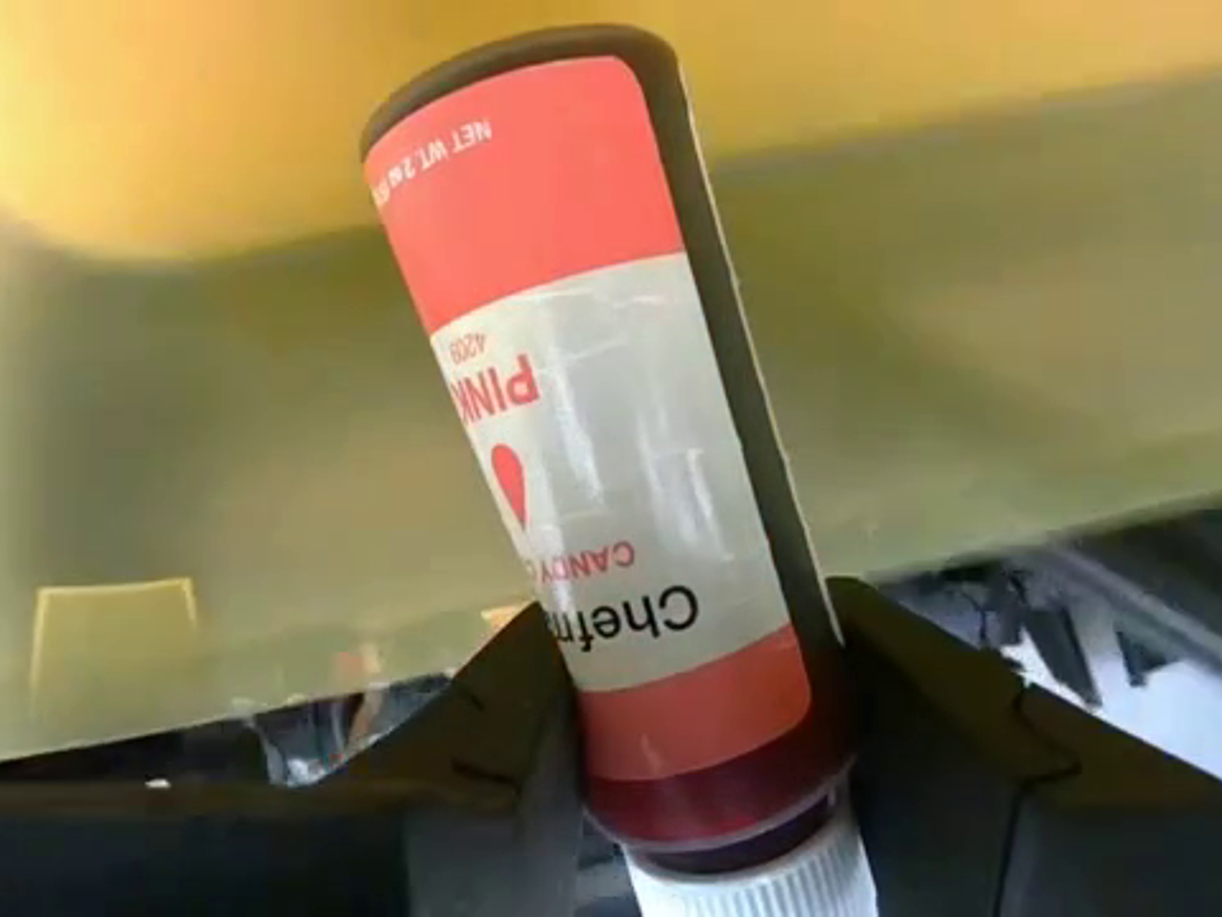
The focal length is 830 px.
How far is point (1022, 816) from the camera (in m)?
0.06
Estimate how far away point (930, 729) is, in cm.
7.4
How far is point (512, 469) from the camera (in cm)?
7.5
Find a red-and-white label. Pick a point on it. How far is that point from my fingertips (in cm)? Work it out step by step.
Where the fingertips would meet: pixel (717, 611), depth ≈ 11.0 cm
Red-and-white label: pixel (594, 436), depth ≈ 7.1 cm
Ahead = object depth − fingertip depth = 7.1 − 11.0 = -3.9 cm
Right of the fingertips ≈ -1.4 cm
Down from the fingertips ≈ -2.2 cm
Total distance = √(ahead² + right² + down²) = √((-3.9)² + (-1.4)² + (-2.2)²) = 4.7 cm
